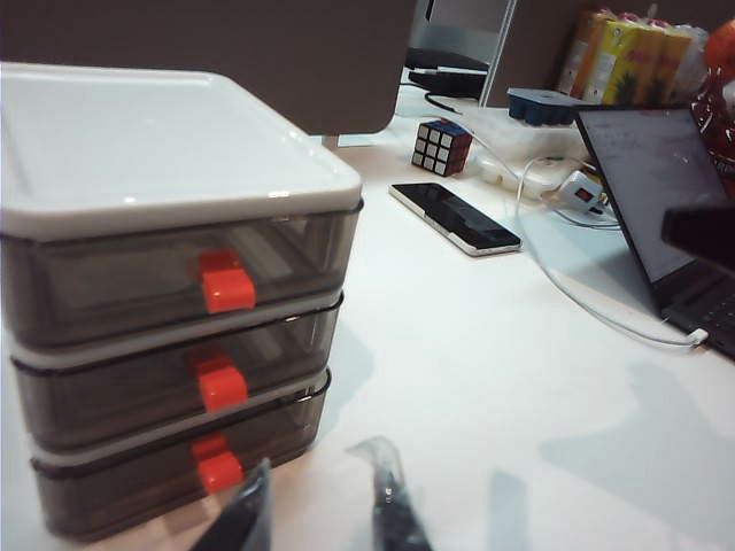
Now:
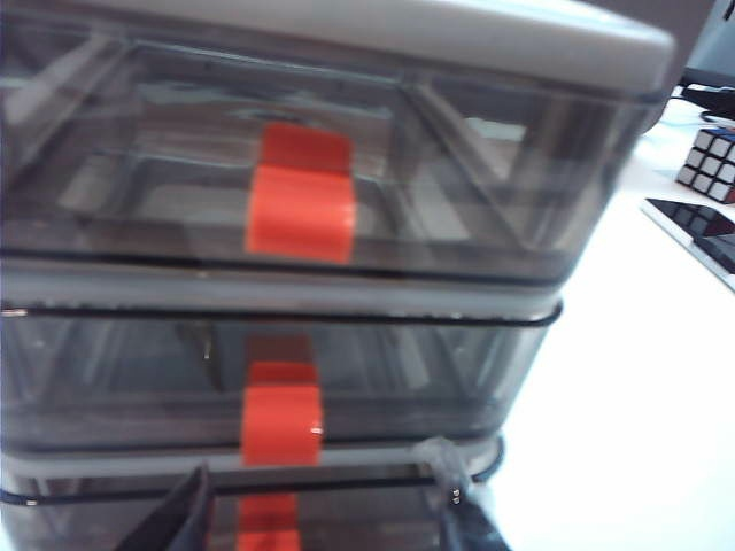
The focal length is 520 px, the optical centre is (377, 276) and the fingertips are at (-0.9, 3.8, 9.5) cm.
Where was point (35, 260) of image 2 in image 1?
[79, 344]
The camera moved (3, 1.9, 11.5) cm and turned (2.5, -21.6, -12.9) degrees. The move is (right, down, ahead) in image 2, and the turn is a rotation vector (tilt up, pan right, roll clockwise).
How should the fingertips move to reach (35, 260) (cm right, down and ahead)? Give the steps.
Match in image 1: (79, 344)
Lens distortion: small
Without the rotation = (79, 344) rotated by (-2.5, 21.6, 12.9) degrees = (291, 318)
Parallax in x = 291 - 35 = 256 px
Pixels from centre = 291 - 377 = -86 px
Depth = (focal length * move right - pixels from centre * move ahead) / parallax = (520 * 3 - (-86) * 11.5) / 256 = (1560 - (-989)) / 256 = 2549 / 256 = 10.0 cm
Right of the camera = (x - centre x) * depth / focal length = (35 - 377) * 10.0 / 520 = -6.6 cm
Down from the camera = (y - centre y) * depth / focal length = (260 - 276) * 10.0 / 520 = -0.3 cm
Offset = (right, down, depth) - fingertips = (-6.6, -0.3, 10.0) - (-0.9, 3.8, 9.5) = (-5.7, -4.1, 0.5) cm
Would closing now pinch that exact spot? no
